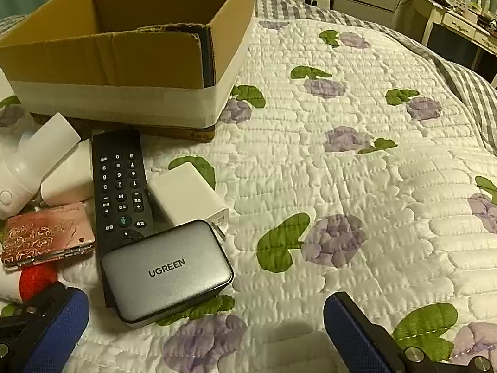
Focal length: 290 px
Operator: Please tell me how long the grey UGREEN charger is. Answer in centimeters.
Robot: 6.4 centimeters
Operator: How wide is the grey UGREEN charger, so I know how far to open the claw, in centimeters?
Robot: 4.3 centimeters
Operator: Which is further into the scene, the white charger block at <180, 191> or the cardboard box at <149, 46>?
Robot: the white charger block
